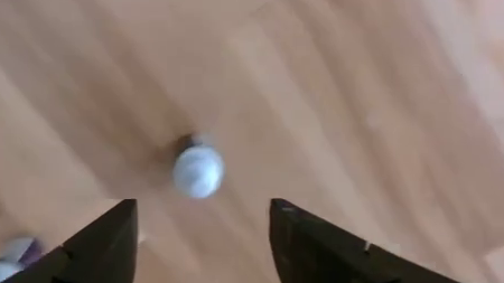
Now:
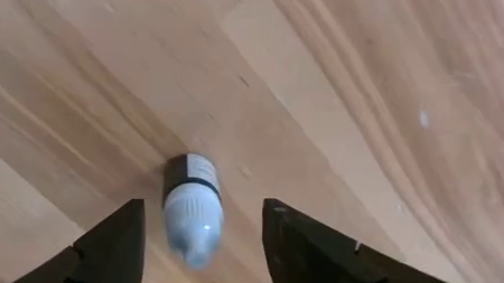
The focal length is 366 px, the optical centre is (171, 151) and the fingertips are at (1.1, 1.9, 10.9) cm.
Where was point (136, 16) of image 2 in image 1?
[170, 29]
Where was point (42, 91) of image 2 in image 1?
[93, 79]
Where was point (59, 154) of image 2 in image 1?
[97, 129]
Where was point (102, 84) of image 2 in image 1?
[137, 77]
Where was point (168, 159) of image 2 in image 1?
[178, 137]
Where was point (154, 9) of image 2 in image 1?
[184, 25]
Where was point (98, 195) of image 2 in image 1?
[120, 161]
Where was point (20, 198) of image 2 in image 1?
[60, 160]
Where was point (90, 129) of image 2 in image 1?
[123, 112]
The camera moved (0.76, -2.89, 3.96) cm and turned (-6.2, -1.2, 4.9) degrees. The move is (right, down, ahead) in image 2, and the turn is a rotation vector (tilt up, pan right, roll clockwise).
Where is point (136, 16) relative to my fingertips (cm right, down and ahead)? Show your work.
Same point in image 1: (170, 29)
Lens distortion: small
With the camera's turn undone = (170, 29) rotated by (6.2, 1.2, -4.9) degrees = (165, -17)
Disparity in y = -17 - 16 = -33 px
Pixels from centre = -17 - 151 = -168 px
Depth = (focal length · move down - pixels from centre · move ahead) / disparity = (366 · (-2.89) - (-168) · 3.96) / (-33) = (-1057.74 - (-665.28)) / (-33) = -392.46 / (-33) = 11.9 cm
Right of the camera = (x - centre x) · depth / focal length = (136 - 171) · 11.9 / 366 = -1.1 cm
Down from the camera = (y - centre y) · depth / focal length = (16 - 151) · 11.9 / 366 = -4.4 cm
Offset = (right, down, depth) - fingertips = (-1.1, -4.4, 11.9) - (1.1, 1.9, 10.9) = (-2.2, -6.3, 1.0) cm
If I closed now, would that point be between the fingertips? no
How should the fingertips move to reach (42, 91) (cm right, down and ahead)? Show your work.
Same point in image 1: (93, 79)
Lens distortion: small
With the camera's turn undone = (93, 79) rotated by (6.2, 1.2, -4.9) degrees = (91, 44)
Disparity in x = 91 - 42 = 49 px
Pixels from centre = 91 - 171 = -80 px
Depth = (focal length · move right - pixels from centre · move ahead) / disparity = (366 · 0.76 - (-80) · 3.96) / 49 = (278.16 - (-316.8)) / 49 = 594.96 / 49 = 12.1 cm
Right of the camera = (x - centre x) · depth / focal length = (42 - 171) · 12.1 / 366 = -4.3 cm
Down from the camera = (y - centre y) · depth / focal length = (91 - 151) · 12.1 / 366 = -2.0 cm
Offset = (right, down, depth) - fingertips = (-4.3, -2.0, 12.1) - (1.1, 1.9, 10.9) = (-5.4, -3.9, 1.2) cm
If I closed now, would that point be between the fingertips? no
